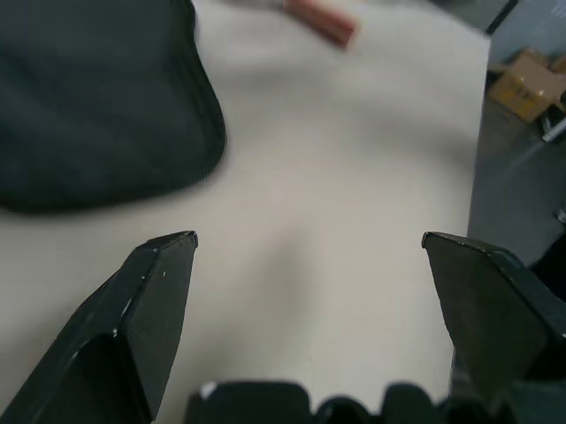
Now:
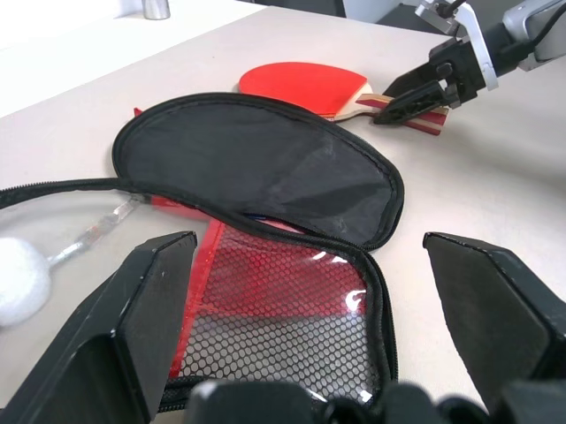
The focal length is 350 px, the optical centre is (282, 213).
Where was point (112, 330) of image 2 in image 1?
on the gripper
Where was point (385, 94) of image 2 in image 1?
out of view
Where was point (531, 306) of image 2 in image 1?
on the gripper
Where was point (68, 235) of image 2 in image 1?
out of view
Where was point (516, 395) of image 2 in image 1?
on the gripper
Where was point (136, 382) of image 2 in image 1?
on the gripper
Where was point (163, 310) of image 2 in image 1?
on the gripper
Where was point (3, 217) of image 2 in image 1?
out of view
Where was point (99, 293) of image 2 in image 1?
on the gripper
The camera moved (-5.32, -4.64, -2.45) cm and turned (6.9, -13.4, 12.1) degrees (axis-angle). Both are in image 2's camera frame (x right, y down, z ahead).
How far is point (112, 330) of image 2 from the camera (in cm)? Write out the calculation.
In image 1: it moves with the camera, so can't triangulate
Depth ≈ 5.8 cm
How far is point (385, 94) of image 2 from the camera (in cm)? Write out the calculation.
In image 1: out of view, so can't triangulate
Depth ≈ 39.5 cm
